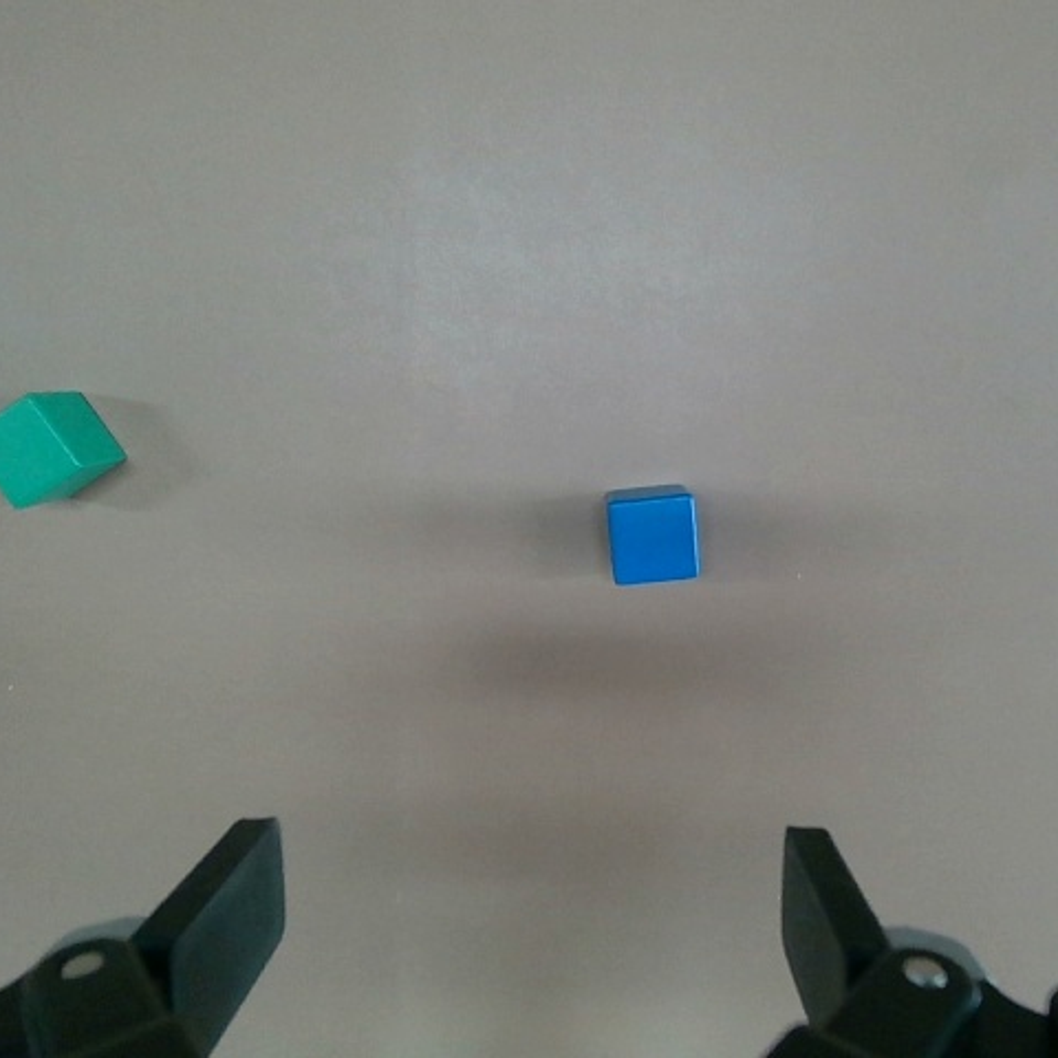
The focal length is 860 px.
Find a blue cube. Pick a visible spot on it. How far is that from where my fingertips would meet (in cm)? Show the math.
Where the fingertips would meet: at (540, 843), depth: about 16.4 cm
Blue cube: at (655, 536), depth: about 49.3 cm
Forward = object depth - fingertip depth = 49.3 - 16.4 = 32.9 cm
Right of the fingertips: about 4.5 cm
Down from the fingertips: about -5.7 cm
Total distance = sqrt(forward^2 + right^2 + down^2) = sqrt(32.9^2 + 4.5^2 + (-5.7)^2) = 33.7 cm
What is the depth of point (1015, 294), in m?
0.517
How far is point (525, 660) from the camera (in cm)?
55.8
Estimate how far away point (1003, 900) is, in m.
0.596
